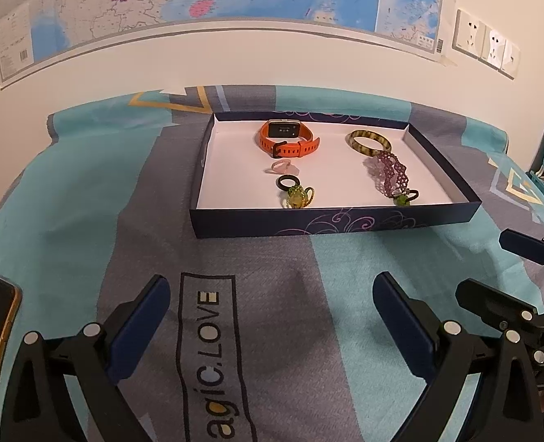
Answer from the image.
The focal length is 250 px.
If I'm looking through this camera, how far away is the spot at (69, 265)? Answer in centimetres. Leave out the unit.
16.2

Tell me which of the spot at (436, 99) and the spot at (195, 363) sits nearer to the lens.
spot at (195, 363)

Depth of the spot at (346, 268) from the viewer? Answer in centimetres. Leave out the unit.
18.7

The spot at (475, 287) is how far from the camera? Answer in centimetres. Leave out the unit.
10.1

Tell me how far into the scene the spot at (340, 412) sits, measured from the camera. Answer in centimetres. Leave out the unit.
11.3

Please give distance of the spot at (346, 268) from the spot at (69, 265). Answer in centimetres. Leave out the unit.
23.1

